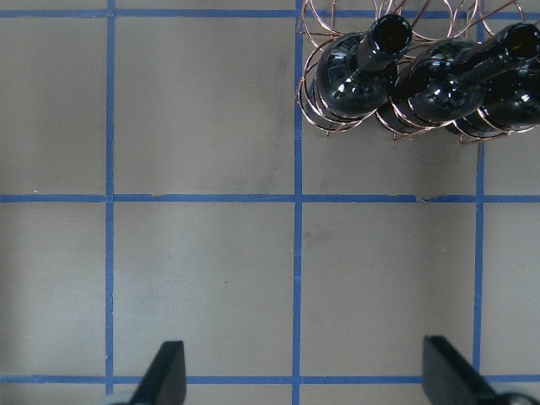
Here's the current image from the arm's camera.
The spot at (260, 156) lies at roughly 506 mm from the camera.
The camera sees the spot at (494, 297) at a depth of 513 mm.
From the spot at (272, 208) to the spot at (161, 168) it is 154 mm.
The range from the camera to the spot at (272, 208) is 508 mm.
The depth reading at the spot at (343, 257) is 510 mm.
